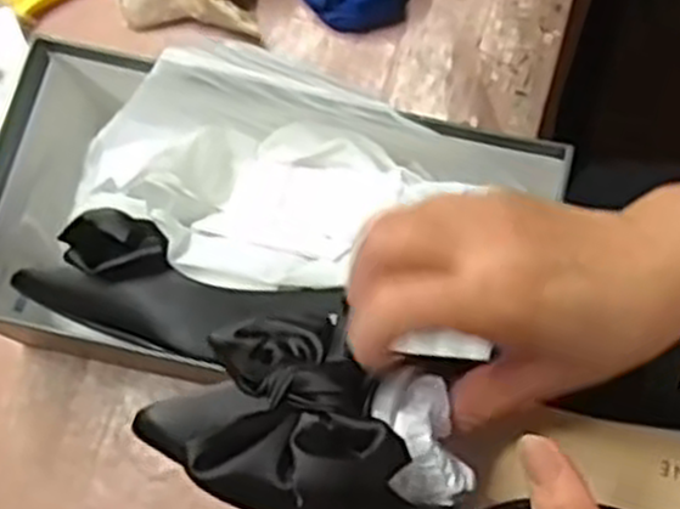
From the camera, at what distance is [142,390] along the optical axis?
0.579 m

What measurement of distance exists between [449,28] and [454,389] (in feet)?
1.037

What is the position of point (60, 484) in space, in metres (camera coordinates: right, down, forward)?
(-0.158, 0.132, 0.572)

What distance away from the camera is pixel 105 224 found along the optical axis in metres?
0.513

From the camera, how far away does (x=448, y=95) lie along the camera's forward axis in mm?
600

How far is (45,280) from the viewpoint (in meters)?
0.548

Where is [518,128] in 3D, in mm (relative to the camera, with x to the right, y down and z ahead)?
(111, -79, 597)

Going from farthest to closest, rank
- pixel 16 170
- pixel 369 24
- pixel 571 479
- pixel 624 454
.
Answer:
pixel 369 24 > pixel 16 170 > pixel 624 454 > pixel 571 479

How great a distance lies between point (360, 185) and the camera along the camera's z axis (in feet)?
1.729

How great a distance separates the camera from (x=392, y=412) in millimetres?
350

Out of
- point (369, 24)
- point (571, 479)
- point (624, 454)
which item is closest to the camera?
point (571, 479)

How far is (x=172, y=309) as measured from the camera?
508 millimetres

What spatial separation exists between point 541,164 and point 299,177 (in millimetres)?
138

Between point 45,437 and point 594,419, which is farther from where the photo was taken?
point 45,437

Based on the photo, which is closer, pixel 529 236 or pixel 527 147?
pixel 529 236

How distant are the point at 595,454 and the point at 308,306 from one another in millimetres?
178

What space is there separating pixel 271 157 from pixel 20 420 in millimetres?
213

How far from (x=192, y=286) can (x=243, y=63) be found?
4.69 inches

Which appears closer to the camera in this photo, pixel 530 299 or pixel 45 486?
pixel 530 299

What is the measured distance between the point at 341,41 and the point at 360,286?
0.323m

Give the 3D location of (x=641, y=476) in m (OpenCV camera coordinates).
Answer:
(0.121, 0.090, 0.373)

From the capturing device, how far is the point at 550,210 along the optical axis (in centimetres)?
35.7

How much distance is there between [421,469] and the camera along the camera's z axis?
13.43 inches
